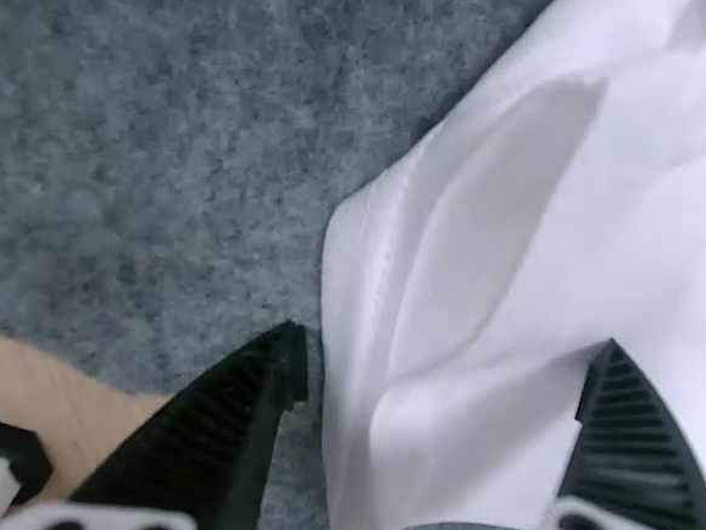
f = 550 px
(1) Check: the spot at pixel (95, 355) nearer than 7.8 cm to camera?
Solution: No
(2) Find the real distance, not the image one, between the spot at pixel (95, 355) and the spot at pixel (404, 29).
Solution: roughly 9.1 cm
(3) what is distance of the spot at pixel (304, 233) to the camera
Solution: That's 10.9 cm.
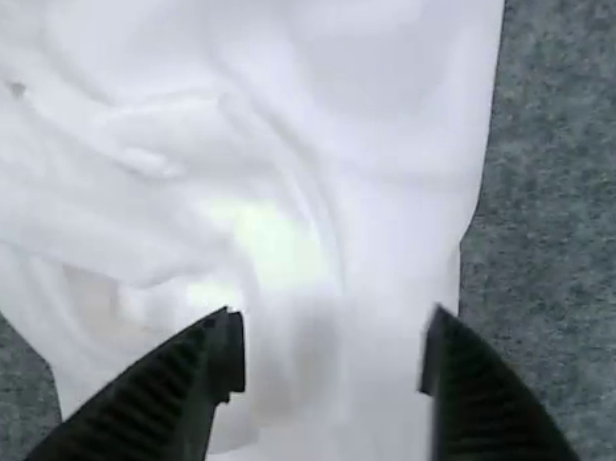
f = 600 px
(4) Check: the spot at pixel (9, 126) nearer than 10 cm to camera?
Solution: No
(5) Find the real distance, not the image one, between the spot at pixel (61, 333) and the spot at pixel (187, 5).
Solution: roughly 9.7 cm
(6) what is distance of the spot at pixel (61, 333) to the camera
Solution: That's 17.0 cm.
